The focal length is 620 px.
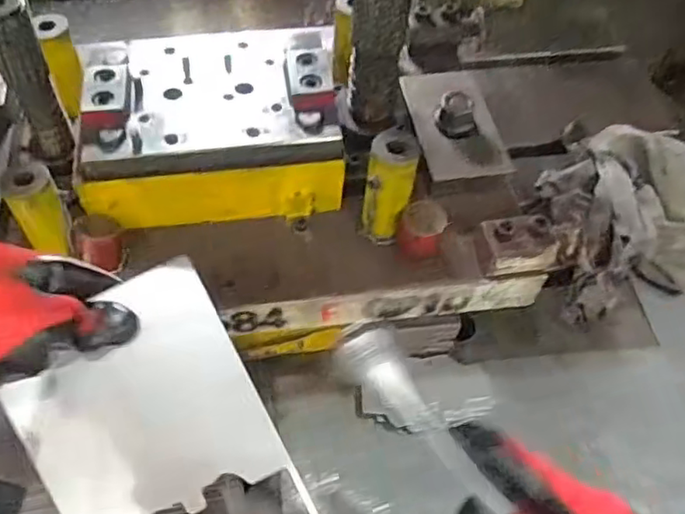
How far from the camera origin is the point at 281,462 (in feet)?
1.110

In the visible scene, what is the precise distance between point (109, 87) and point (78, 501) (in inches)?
14.61

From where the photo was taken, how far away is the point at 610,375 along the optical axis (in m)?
0.681

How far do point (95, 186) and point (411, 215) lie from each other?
27.2 centimetres

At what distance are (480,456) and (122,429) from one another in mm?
194

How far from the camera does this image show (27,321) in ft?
0.891

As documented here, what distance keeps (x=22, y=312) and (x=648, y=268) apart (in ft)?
2.200

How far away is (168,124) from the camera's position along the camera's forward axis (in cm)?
53.9

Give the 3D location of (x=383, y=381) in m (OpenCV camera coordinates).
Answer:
(0.019, 0.060, 0.296)

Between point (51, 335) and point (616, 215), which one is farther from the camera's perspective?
point (616, 215)

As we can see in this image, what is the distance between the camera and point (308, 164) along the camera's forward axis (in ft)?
1.807

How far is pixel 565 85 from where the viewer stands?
1.007m

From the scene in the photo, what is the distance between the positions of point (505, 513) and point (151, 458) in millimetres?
187

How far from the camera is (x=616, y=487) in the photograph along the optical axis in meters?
0.595

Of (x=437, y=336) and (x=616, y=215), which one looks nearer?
(x=437, y=336)

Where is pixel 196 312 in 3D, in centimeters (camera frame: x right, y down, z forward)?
(-8.2, 3.1, 33.7)

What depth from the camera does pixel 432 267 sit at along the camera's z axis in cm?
56.8

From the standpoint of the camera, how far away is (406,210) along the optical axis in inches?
21.81

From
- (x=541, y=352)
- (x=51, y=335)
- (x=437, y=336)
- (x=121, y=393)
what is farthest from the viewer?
(x=541, y=352)

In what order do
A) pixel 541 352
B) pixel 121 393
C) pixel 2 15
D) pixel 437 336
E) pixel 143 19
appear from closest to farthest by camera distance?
pixel 121 393, pixel 2 15, pixel 437 336, pixel 541 352, pixel 143 19

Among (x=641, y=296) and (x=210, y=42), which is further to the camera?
(x=641, y=296)

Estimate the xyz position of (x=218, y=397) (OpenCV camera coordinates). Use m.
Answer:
(-0.070, 0.079, 0.336)

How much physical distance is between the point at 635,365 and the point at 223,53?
538mm
